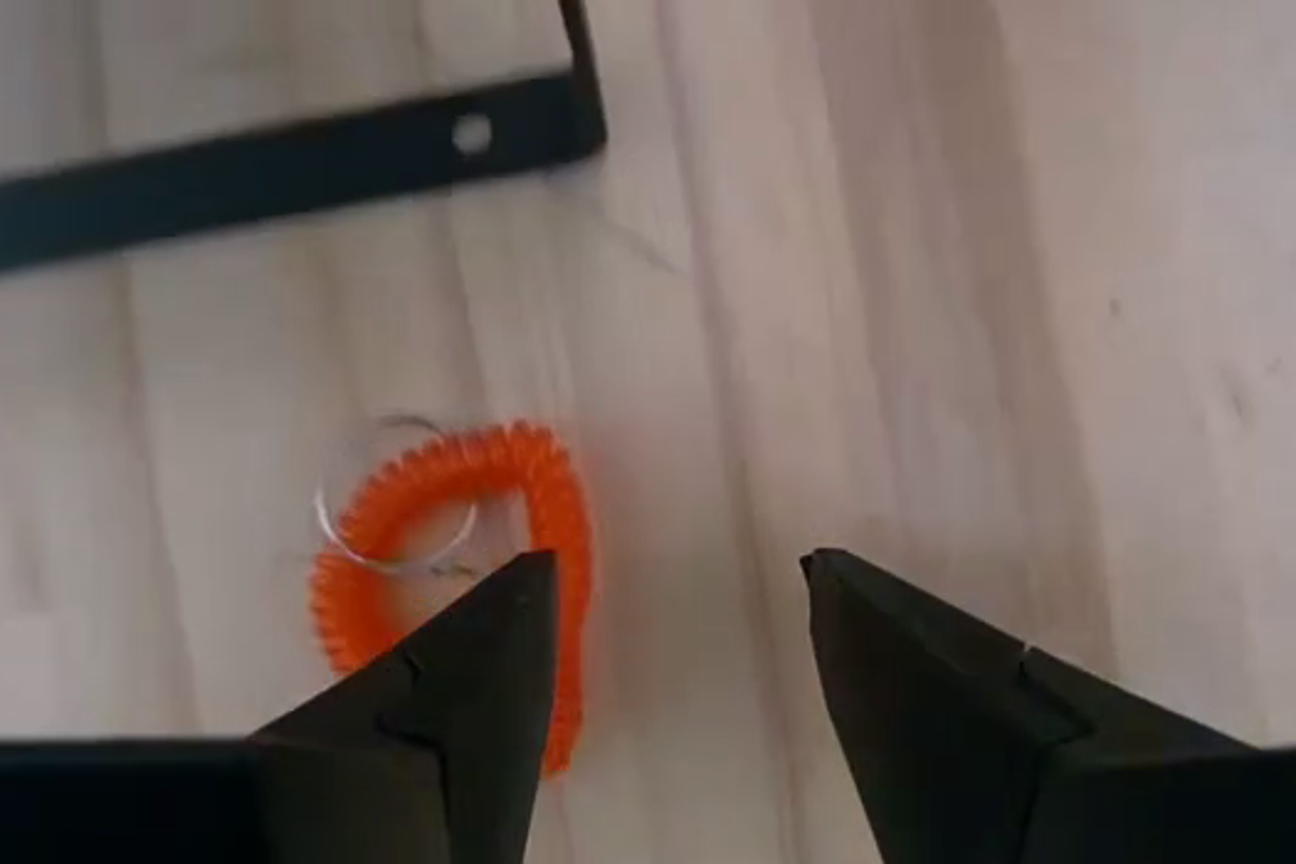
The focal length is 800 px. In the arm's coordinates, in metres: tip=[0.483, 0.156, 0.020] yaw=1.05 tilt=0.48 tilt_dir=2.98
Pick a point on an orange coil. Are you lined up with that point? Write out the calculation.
Orange coil: at (480, 465)
Going straight down, the gripper lands at: (700, 583)
Error right in the picture ≈ -0.032 m
Error up in the picture ≈ 0.018 m
Picture right, in the arm's axes = (cos(yaw), sin(yaw)) = (cos(1.05), sin(1.05)) = (0.498, 0.867)
Picture up, in the arm's axes = (-sin(yaw), cos(yaw)) = (-0.867, 0.498)
Move = error right × picture right + error up × picture up = -0.032 × (0.498, 0.867) + 0.018 × (-0.867, 0.498) = (-0.032, -0.019) m
Target = tip + move = (0.483, 0.156) + (-0.032, -0.019) = (0.451, 0.137) m
Distance to move = √((-0.032)² + (-0.019)²) = 0.037 m
Lined up (within 0.02 m)? 0.037 ≥ 0.02, so no
